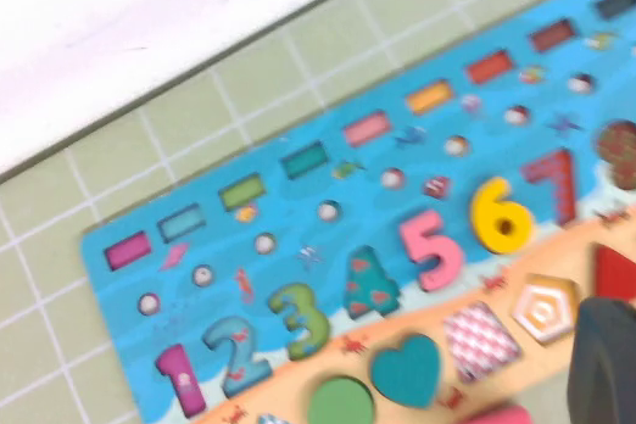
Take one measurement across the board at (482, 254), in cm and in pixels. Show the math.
True span ≈ 17.6 cm
Edge pixels: (392, 78), (544, 375)
Span in the image = √((544 − 392)² + (375 − 78)²) = 334 px
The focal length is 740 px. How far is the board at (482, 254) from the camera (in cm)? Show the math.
Depth = focal length × true span / span in the image = 740 × 17.6 / 334 = 39.0 cm
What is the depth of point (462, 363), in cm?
37.6
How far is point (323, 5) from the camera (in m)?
0.437
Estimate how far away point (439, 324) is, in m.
0.381
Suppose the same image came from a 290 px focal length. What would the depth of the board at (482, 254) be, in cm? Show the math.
Depth = focal length × true span / span in the image = 290 × 17.6 / 334 = 15.3 cm
